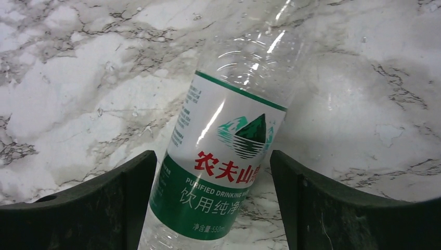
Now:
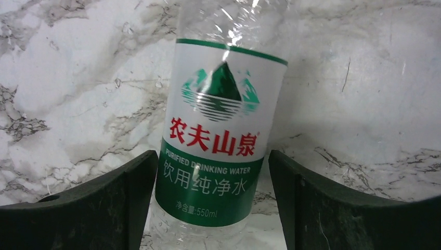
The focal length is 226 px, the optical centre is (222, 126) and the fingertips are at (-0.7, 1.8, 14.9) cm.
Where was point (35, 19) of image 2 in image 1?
[30, 56]
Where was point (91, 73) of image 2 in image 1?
[77, 103]
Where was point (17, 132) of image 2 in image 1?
[8, 156]
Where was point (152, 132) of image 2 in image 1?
[129, 155]
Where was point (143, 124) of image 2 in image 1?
[121, 148]
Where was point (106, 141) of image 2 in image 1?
[89, 164]
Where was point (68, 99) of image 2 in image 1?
[56, 126]
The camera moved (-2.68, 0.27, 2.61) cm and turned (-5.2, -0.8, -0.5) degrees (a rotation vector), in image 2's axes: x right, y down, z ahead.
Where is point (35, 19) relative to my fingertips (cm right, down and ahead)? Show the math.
In image 1: (30, 56)
Lens distortion: small, but the parallax is too slight for a reliable depth
Depth by eye ≈ 21.2 cm
Right of the camera ≈ -17.8 cm
Down from the camera ≈ -10.2 cm
From the fingertips = (right, down, depth) - fingertips = (-17.8, -10.2, 21.2) - (-0.7, 1.8, 14.9) = (-17.1, -12.0, 6.3) cm
Between the fingers? no
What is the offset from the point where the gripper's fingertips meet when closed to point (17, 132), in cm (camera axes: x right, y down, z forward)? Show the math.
In image 1: (8, 156)
Lens distortion: small
Corrected for the turn = (8, 156) rotated by (5.2, 0.8, 0.5) degrees = (15, 133)
Disparity in x = 15 - 17 = -2 px, too small to triangulate
Depth by eye ≈ 24.7 cm
Right of the camera ≈ -22.6 cm
Down from the camera ≈ 0.7 cm
From the fingertips = (right, down, depth) - fingertips = (-22.6, 0.7, 24.7) - (-0.7, 1.8, 14.9) = (-21.9, -1.1, 9.8) cm
Between the fingers? no
